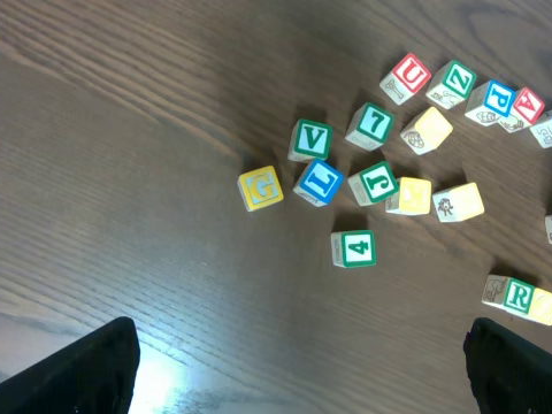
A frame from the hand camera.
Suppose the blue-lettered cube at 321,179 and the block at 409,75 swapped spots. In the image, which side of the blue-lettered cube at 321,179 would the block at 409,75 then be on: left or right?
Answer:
Left.
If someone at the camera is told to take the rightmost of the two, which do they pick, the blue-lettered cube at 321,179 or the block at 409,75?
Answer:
The block.
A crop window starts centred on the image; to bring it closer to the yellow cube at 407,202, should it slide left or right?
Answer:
Right.
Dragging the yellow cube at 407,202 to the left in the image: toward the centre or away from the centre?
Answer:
Toward the centre.
